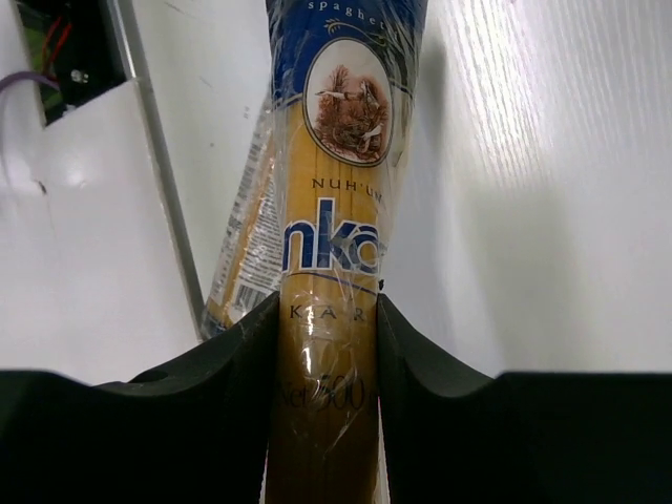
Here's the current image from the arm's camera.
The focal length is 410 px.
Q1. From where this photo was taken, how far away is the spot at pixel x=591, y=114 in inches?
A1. Roughly 9.2 in.

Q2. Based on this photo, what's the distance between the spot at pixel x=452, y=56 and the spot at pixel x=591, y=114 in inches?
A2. About 3.5 in apart.

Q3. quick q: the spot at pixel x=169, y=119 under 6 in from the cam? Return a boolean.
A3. False

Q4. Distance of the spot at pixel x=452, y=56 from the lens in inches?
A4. That's 10.0 in.

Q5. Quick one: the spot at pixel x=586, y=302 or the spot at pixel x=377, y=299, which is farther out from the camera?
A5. The spot at pixel x=586, y=302 lies farther out.

